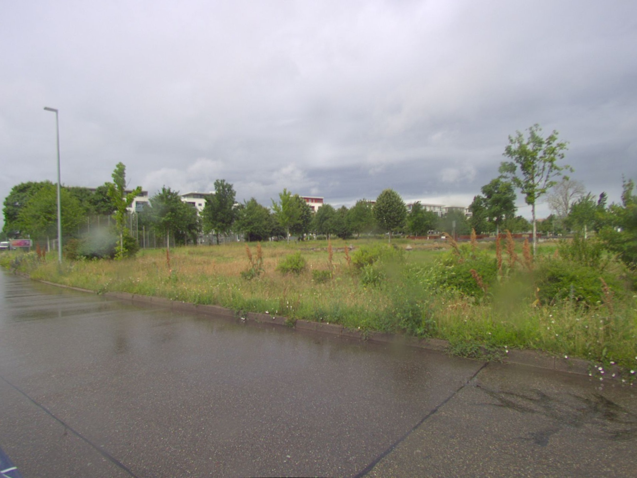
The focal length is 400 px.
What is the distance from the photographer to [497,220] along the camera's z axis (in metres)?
33.5

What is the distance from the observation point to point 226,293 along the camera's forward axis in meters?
9.17

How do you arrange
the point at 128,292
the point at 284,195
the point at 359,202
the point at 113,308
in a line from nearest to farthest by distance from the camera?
the point at 128,292 → the point at 113,308 → the point at 284,195 → the point at 359,202

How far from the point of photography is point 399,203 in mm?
55107

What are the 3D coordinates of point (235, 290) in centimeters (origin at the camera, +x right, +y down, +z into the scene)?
(-186, 112, 880)

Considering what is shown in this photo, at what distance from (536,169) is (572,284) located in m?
12.4

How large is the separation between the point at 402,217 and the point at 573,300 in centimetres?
4903

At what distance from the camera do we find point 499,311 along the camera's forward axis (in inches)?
260

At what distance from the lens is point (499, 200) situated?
31944mm

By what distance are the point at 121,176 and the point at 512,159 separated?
18.7m

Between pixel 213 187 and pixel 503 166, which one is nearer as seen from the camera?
pixel 503 166

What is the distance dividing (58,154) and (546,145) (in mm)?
22673

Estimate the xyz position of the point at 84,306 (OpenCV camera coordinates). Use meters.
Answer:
(-8.22, 2.31, 13.45)

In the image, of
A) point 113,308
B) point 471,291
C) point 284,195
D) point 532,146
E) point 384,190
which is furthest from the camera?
point 384,190

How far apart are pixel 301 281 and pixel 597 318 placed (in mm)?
5982

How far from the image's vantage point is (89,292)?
1286 centimetres

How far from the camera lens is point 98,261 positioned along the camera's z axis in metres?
21.8

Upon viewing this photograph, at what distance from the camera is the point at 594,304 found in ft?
20.4

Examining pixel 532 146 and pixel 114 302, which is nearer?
pixel 114 302

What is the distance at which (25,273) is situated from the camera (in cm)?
1986

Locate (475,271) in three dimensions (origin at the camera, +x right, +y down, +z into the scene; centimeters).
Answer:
(299, 61, 781)

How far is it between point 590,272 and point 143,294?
1010cm
